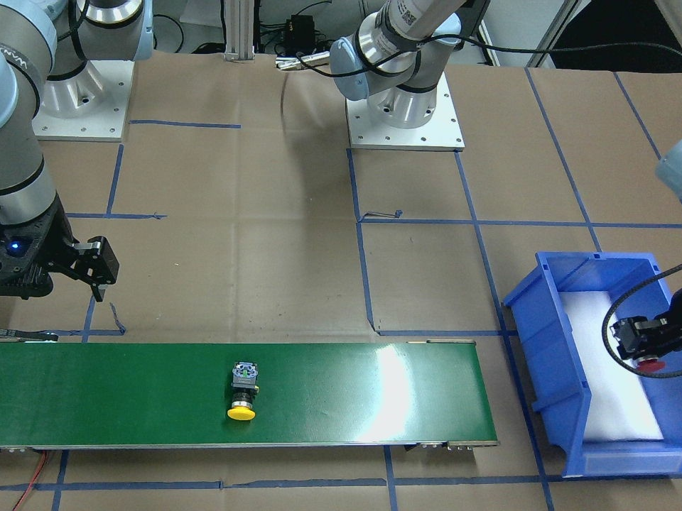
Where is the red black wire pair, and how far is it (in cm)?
(45, 455), 73.6 cm
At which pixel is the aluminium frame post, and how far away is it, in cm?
(239, 14), 108.9 cm
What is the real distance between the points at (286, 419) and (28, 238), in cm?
43.3
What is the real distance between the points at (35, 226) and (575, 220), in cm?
99.7
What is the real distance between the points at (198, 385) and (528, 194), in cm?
78.2
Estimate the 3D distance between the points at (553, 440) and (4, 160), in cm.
84.2
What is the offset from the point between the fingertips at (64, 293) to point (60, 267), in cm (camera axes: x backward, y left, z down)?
7.5, -2.7, -3.5
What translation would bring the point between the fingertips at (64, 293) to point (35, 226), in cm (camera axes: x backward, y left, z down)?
14.1, -3.2, -7.6
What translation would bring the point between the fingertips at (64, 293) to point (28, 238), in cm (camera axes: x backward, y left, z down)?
15.2, -3.0, -6.3
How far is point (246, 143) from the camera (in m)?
1.072
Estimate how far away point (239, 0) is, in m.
1.057
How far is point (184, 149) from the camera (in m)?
1.049
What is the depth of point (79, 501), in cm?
71.3
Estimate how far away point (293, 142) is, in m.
1.084
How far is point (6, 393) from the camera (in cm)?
71.7
